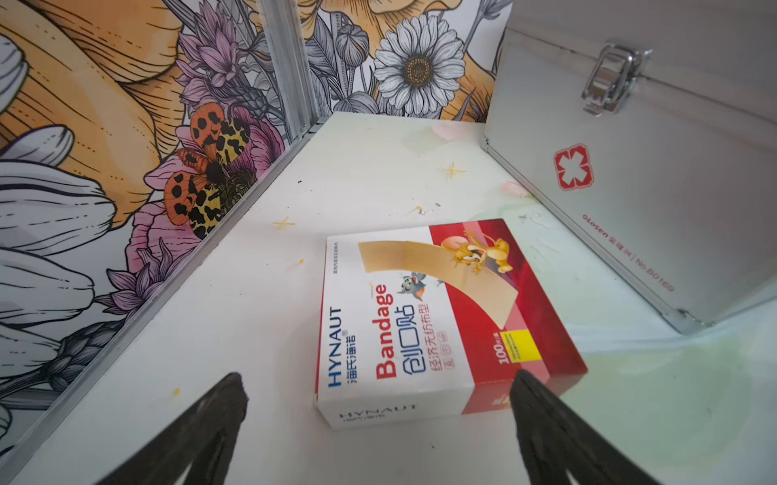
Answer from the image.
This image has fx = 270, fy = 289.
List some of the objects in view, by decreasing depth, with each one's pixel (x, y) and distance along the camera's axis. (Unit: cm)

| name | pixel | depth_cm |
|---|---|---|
| silver metal case | [646, 135] | 17.2 |
| red white bandage box | [440, 320] | 14.9 |

